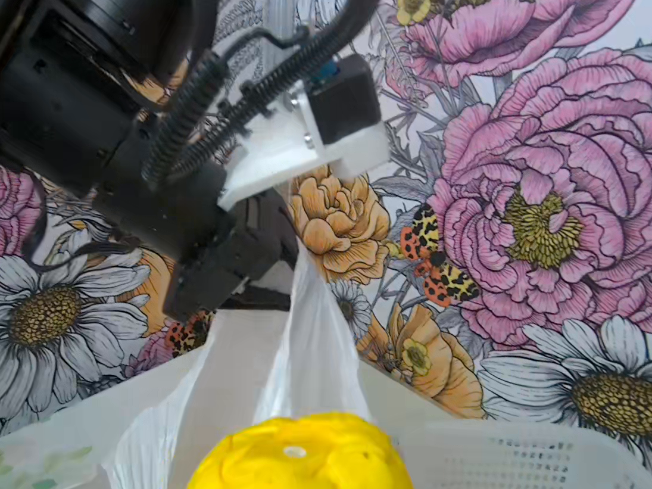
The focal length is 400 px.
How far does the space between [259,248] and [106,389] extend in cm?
64.9

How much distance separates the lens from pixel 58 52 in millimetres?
179

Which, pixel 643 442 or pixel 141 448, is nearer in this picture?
pixel 141 448

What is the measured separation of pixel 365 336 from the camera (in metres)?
0.78

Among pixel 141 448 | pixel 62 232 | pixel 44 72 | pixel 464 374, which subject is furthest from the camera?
pixel 464 374

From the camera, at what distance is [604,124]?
0.48 meters

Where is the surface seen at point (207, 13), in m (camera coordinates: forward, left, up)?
(0.185, 0.053, 0.094)

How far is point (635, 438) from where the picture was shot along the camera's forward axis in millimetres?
504

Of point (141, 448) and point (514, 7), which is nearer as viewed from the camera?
point (141, 448)

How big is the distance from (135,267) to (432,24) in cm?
57.2

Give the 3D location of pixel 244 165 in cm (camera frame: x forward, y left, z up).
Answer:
(21.1, 4.3, 3.7)

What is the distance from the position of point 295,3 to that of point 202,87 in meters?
0.69

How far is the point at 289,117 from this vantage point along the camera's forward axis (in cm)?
20.7

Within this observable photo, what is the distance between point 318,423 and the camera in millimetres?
95

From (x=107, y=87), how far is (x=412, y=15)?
527 millimetres

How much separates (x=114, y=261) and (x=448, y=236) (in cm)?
53.4

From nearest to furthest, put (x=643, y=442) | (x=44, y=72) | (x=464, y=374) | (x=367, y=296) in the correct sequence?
(x=44, y=72), (x=643, y=442), (x=464, y=374), (x=367, y=296)

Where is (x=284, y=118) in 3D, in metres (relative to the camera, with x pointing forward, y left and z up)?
(0.207, 0.022, 0.058)

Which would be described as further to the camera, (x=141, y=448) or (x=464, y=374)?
(x=464, y=374)

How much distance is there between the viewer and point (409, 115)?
0.64 m

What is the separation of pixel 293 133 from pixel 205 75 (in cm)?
8.3

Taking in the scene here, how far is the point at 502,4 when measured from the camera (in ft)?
1.75

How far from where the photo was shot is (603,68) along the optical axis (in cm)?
47.7
